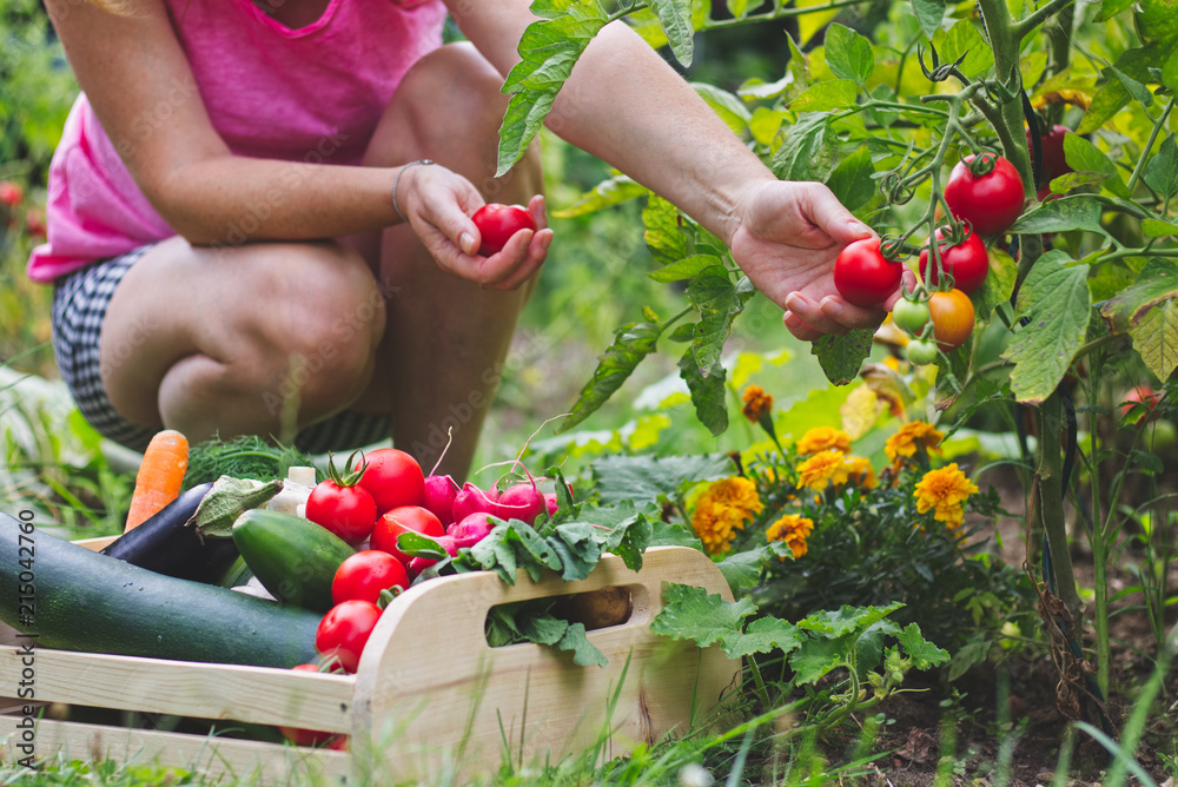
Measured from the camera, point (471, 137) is 157 cm away.
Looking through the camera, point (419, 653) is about 106 cm away.
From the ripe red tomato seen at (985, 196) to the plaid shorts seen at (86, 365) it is 96 cm.
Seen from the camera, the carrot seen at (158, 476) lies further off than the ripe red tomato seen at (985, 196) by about 27 cm.
